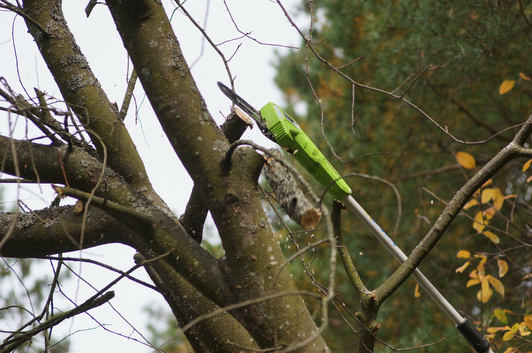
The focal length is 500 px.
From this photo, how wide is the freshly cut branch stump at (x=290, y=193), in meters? 0.06 m.
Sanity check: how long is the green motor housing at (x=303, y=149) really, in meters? 0.33 m.
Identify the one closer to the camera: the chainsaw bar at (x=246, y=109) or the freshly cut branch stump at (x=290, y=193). The freshly cut branch stump.
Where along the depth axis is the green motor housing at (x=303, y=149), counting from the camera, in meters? 1.38 m.
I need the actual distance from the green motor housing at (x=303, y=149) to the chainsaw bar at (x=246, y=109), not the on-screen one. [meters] 0.22 m.
